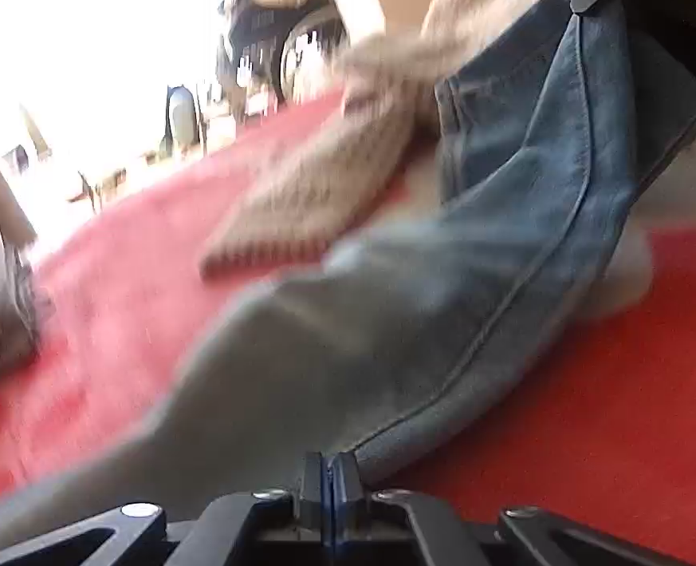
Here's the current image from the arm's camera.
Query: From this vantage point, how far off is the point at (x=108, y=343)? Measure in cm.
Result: It's 37.3 cm away.
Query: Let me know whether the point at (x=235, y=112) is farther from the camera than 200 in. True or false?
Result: False.
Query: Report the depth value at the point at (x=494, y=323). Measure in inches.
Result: That's 8.2 in.
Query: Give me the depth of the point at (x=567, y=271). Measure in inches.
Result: Maybe 8.5 in.
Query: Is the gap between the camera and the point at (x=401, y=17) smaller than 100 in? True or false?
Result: True.
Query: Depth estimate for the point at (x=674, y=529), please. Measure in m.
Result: About 0.144 m.
